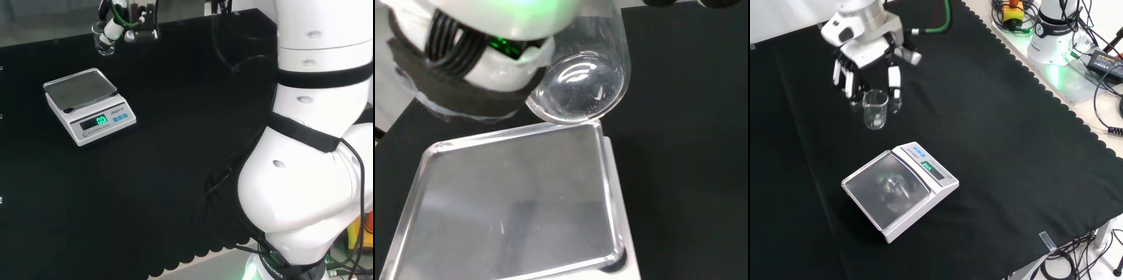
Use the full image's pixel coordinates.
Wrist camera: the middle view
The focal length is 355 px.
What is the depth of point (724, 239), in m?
0.319
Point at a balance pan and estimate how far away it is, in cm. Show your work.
Position in the image: (515, 204)
Opposite edges: (400, 219), (615, 189)
Size in the image = sqrt((615 - 400)^2 + (219 - 189)^2) = 217 px
Physical size: about 19.3 cm
Depth = focal length * physical size / size in the image = 355 * 19.3 / 217 = 31.6 cm
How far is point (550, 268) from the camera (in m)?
0.261
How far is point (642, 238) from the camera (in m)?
0.335
